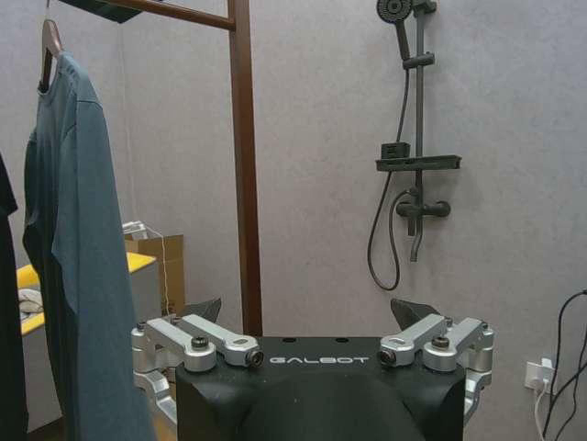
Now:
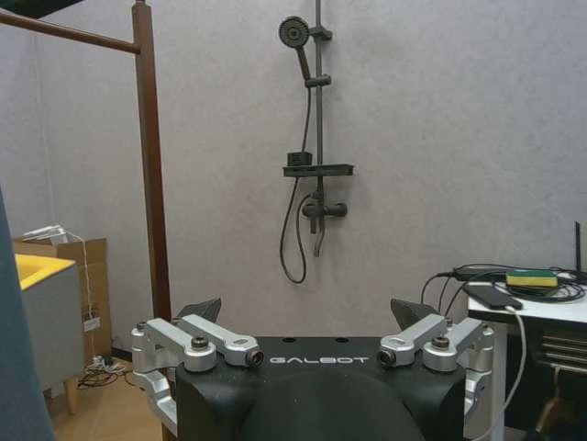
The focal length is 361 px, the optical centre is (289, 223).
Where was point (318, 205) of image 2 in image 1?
[415, 203]
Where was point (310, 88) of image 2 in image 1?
[408, 70]
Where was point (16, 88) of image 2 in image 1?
[105, 89]
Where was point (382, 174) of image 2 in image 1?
[496, 167]
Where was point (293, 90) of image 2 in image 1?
[388, 73]
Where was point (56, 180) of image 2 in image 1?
[137, 177]
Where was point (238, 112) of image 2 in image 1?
[322, 102]
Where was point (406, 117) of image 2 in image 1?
[532, 97]
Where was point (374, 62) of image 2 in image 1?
[491, 34]
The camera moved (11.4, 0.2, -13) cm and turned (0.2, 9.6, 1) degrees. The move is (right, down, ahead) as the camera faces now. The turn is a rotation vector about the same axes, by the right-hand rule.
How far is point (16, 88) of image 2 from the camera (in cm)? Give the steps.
Same point in image 1: (105, 89)
Lens distortion: small
Corrected for the turn = (105, 89) rotated by (-0.2, -9.6, -1) degrees = (18, 80)
Shift in y = 80 − 88 = -8 px, too small to triangulate
Depth ≈ 220.6 cm
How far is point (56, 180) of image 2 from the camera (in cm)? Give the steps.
Same point in image 1: (137, 177)
Lens distortion: small
Corrected for the turn = (137, 177) rotated by (-0.2, -9.6, -1) degrees = (59, 178)
Shift in x = 59 − 56 = 3 px, too small to triangulate
Depth ≈ 238.8 cm
